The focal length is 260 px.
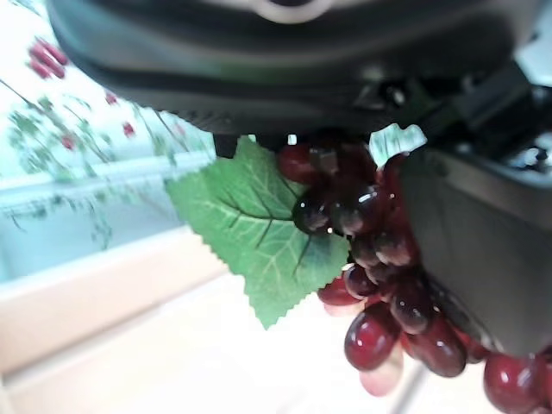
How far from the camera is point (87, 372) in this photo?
224 mm

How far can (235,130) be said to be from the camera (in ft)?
0.260

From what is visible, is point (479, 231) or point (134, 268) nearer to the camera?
point (479, 231)

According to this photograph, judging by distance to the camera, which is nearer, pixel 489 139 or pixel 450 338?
pixel 489 139

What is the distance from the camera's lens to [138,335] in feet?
0.820

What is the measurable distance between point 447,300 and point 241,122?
84 mm

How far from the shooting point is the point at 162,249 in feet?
0.896

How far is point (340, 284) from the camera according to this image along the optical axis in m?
0.127

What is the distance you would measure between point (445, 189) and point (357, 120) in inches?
1.06

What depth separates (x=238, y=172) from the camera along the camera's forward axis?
4.30 inches

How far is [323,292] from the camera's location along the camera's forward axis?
5.07 inches

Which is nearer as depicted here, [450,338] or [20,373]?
[450,338]

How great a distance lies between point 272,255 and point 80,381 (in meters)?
0.232

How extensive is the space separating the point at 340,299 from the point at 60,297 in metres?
0.238

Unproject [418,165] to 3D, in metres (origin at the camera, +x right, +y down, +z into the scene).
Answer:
(0.032, -0.012, 0.064)

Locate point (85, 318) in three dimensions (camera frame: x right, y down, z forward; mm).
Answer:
(-177, 90, 229)

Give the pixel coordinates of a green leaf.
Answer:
(260, 228)

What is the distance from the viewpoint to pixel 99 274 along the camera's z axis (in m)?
0.238
